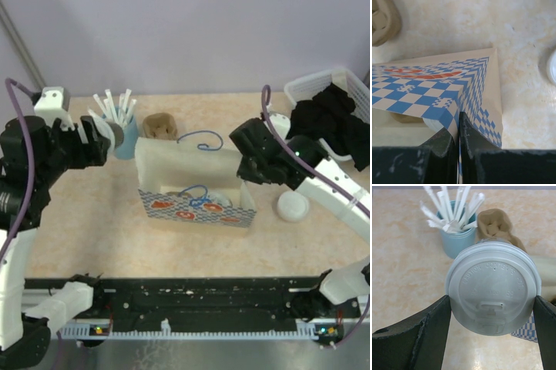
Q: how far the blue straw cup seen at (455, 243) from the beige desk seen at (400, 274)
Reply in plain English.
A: I get 0.214 m.
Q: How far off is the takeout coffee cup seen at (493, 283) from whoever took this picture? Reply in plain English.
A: Roughly 0.134 m.
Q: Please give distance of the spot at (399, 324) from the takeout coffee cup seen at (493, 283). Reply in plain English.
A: I'd say 0.074 m.
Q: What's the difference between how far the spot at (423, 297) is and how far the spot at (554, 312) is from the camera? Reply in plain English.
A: 0.441 m.
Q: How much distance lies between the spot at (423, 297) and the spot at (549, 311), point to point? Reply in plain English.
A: It comes to 0.471 m.
